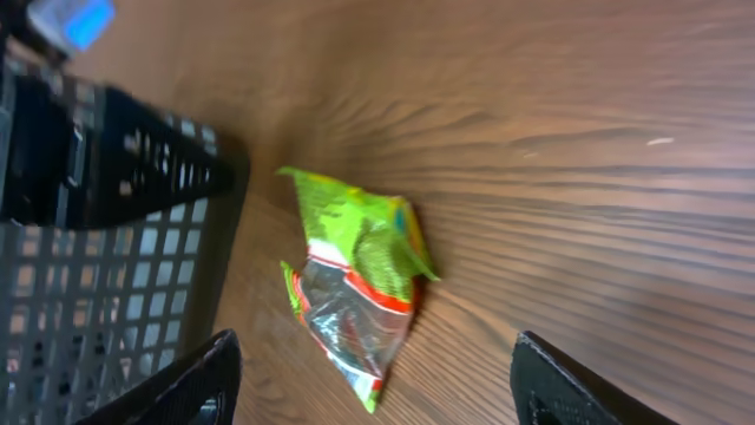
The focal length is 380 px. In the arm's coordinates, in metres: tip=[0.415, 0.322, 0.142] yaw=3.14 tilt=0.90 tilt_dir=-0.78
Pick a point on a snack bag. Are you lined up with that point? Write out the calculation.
Snack bag: pixel (352, 287)
Going straight down, the gripper lands at: (561, 308)
Error right in the picture ≈ -0.117 m
Error up in the picture ≈ 0.010 m
Picture right, in the arm's axes = (cos(yaw), sin(yaw)) = (cos(3.14), sin(3.14)) = (-1.000, 0.002)
Picture up, in the arm's axes = (-sin(yaw), cos(yaw)) = (-0.002, -1.000)
Move = error right * picture right + error up * picture up = -0.117 * (-1.000, 0.002) + 0.010 * (-0.002, -1.000) = (0.117, -0.010) m
Target = tip + move = (0.415, 0.322) + (0.117, -0.010) = (0.532, 0.312) m
Length of the move = sqrt(0.117^2 + (-0.010)^2) = 0.117 m
Lined up (within 0.02 m)? 0.117 >= 0.02, so no
